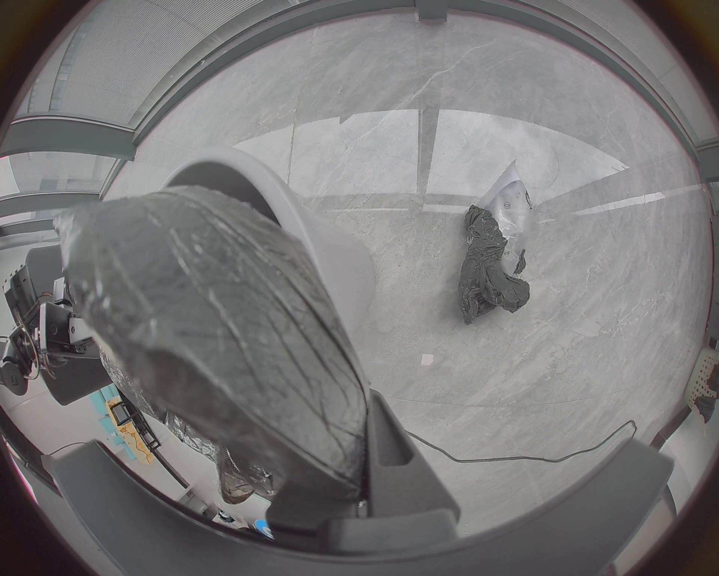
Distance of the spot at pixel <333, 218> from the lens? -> 32 cm.
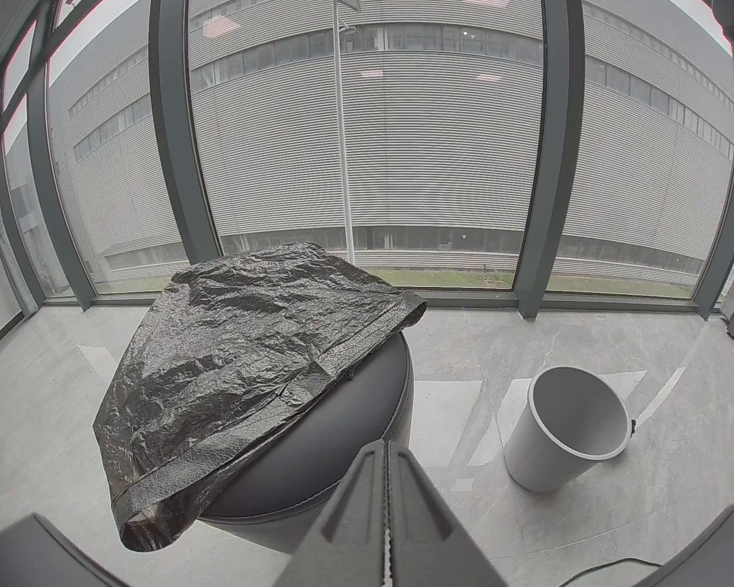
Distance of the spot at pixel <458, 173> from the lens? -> 85 cm.
